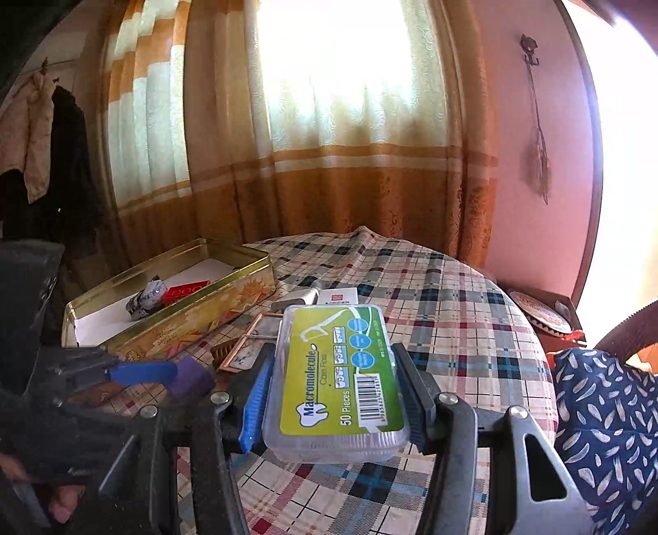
Input: In the real world, how wide is the green label located at (339, 389)? Answer in cm. Roughly is fine. Just the number.
Output: 4
Input: From this vantage point, how far off is the green label located at (339, 389)? Answer in cm. Roughly is fine. Just the number.
Output: 9
Input: Need depth of the white card located at (339, 296) from the camera. Answer in cm. Roughly is fine. Just the number.
Output: 25
Input: What's the straight distance from the checked cloth located at (462, 331) over to the green label located at (339, 389)? Answer in cm. Roughly is fine. Just the number.
Output: 17
